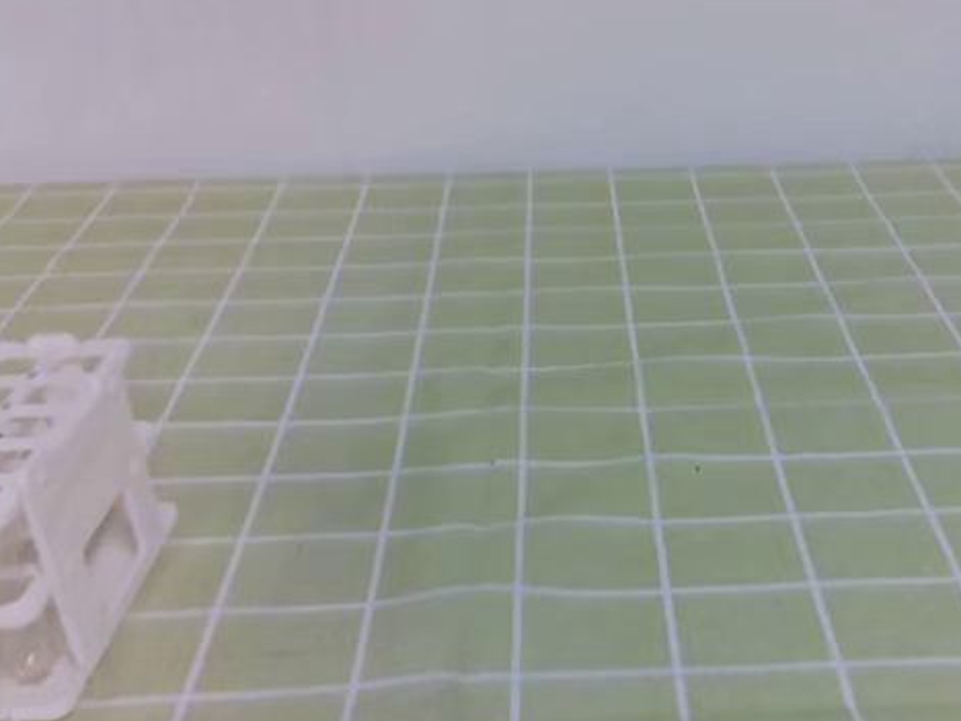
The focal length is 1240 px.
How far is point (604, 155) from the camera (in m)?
0.754
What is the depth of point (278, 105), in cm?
73.3
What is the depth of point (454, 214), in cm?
68.6
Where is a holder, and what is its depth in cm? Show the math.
Location: (70, 524)
Edges: (79, 339), (79, 697)
Size in the image = 697 - 339 = 358 px
Real size ≈ 10.9 cm
Depth = focal length · real size / size in the image = 1240 · 10.9 / 358 = 37.8 cm
